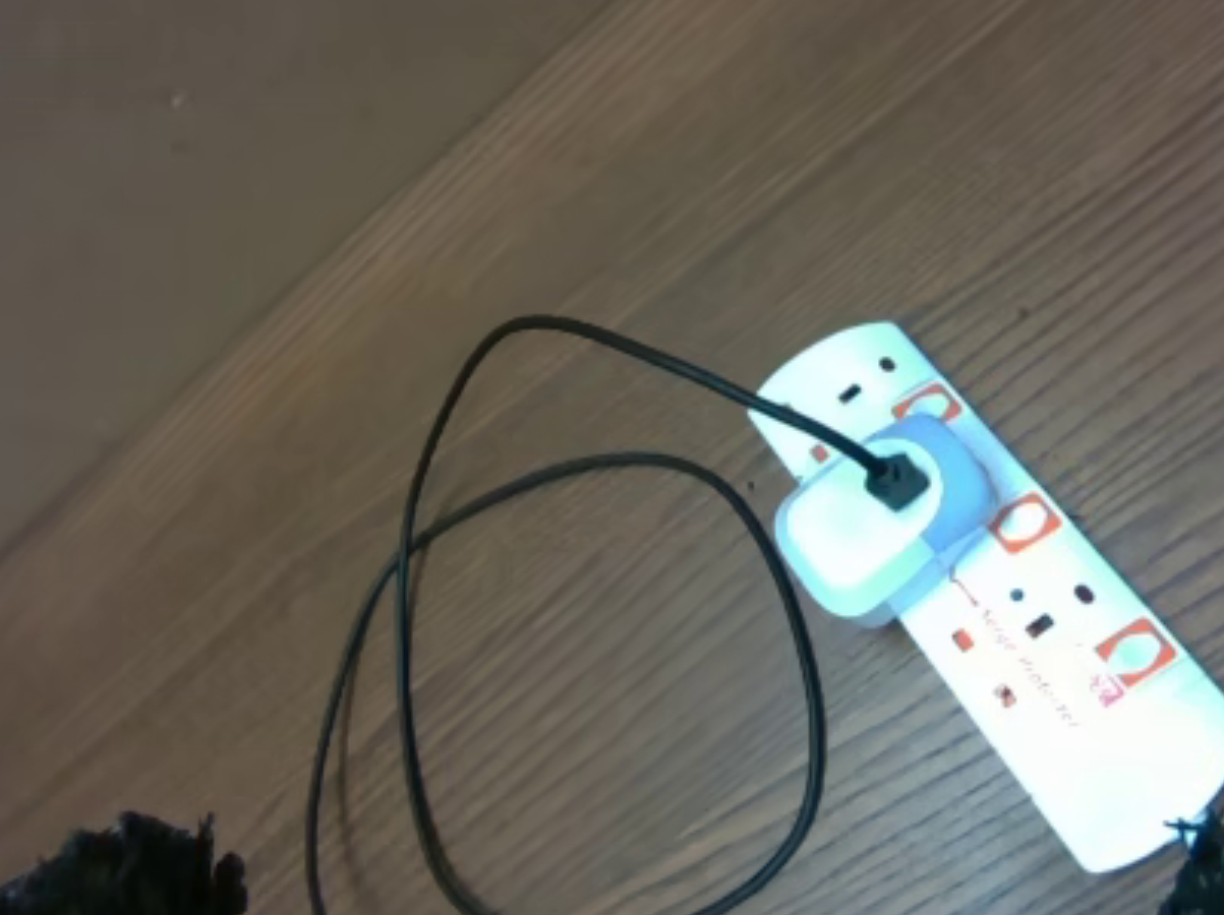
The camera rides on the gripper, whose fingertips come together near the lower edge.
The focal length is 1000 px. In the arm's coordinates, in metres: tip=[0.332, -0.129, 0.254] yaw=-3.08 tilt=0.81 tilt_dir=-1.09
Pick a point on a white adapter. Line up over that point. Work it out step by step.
White adapter: pixel (1118, 733)
Where the gripper would land: (1013, 832)
Error right in the image ≈ 0.036 m
Error up in the image ≈ 0.030 m
Image right, in the arm's axes = (cos(yaw), sin(yaw)) = (cos(-3.08), sin(-3.08)) = (-0.998, -0.062)
Image up, in the arm's axes = (-sin(yaw), cos(yaw)) = (0.062, -0.998)
Move = error right × image right + error up × image up = 0.036 × (-0.998, -0.062) + 0.030 × (0.062, -0.998) = (-0.034, -0.032) m
Goal = tip + move = (0.332, -0.129) + (-0.034, -0.032) = (0.298, -0.161) m
Length of the move = √((-0.034)² + (-0.032)²) = 0.047 m
Lined up before the move (within 0.02 m)? 0.047 ≥ 0.02, so no
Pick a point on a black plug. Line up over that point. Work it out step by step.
Black plug: pixel (901, 483)
Where the gripper would land: (1013, 832)
Error right in the image ≈ -0.019 m
Error up in the image ≈ 0.105 m
Image right, in the arm's axes = (cos(yaw), sin(yaw)) = (cos(-3.08), sin(-3.08)) = (-0.998, -0.062)
Image up, in the arm's axes = (-sin(yaw), cos(yaw)) = (0.062, -0.998)
Move = error right × image right + error up × image up = -0.019 × (-0.998, -0.062) + 0.105 × (0.062, -0.998) = (0.025, -0.104) m
Goal = tip + move = (0.332, -0.129) + (0.025, -0.104) = (0.357, -0.233) m
Length of the move = √(0.025² + (-0.104)²) = 0.107 m
Lined up before the move (within 0.02 m)? 0.107 ≥ 0.02, so no
